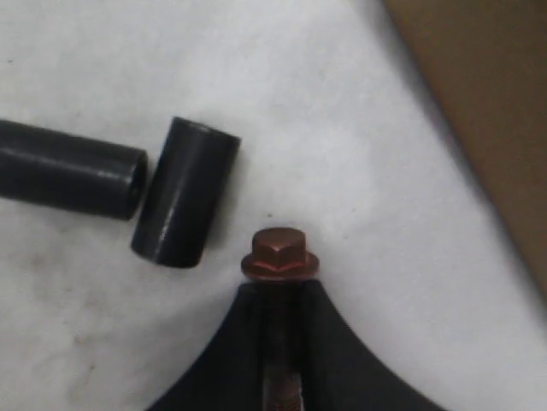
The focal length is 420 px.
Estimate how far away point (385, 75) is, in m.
0.108
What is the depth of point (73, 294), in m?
0.110
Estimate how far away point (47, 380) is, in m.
0.114
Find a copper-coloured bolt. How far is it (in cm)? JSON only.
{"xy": [280, 254], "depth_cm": 10.0}
